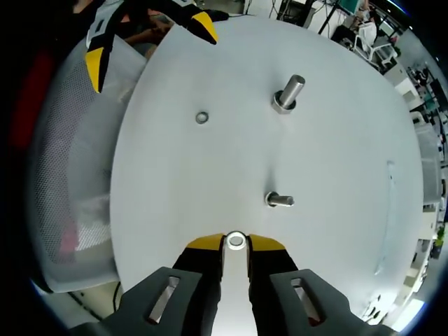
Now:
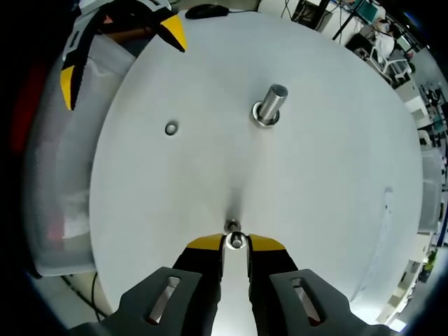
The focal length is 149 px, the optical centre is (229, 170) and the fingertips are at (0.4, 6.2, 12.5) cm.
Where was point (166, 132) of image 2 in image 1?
[196, 121]
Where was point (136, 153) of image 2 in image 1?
[165, 143]
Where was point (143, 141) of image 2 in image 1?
[172, 130]
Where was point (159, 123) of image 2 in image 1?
[188, 112]
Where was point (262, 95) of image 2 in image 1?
[280, 85]
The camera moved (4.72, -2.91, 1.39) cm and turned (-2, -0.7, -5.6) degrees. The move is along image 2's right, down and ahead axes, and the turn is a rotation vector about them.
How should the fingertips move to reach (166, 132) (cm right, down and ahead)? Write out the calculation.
Same point in image 1: (196, 121)
Lens distortion: too large to triangulate
Estimated depth ≈ 17.7 cm
Right of the camera ≈ -8.1 cm
Down from the camera ≈ -5.0 cm
From the fingertips = (right, down, depth) - fingertips = (-8.1, -5.0, 17.7) - (0.4, 6.2, 12.5) = (-8.5, -11.2, 5.2) cm
If I closed now, would that point be between the fingertips? no
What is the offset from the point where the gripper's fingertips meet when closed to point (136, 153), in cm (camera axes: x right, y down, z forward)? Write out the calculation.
Same point in image 1: (165, 143)
Lens distortion: too large to triangulate
Estimated depth ≈ 17.3 cm
Right of the camera ≈ -12.6 cm
Down from the camera ≈ -2.3 cm
From the fingertips = (right, down, depth) - fingertips = (-12.6, -2.3, 17.3) - (0.4, 6.2, 12.5) = (-13.0, -8.5, 4.8) cm
If I closed now, would that point be between the fingertips? no
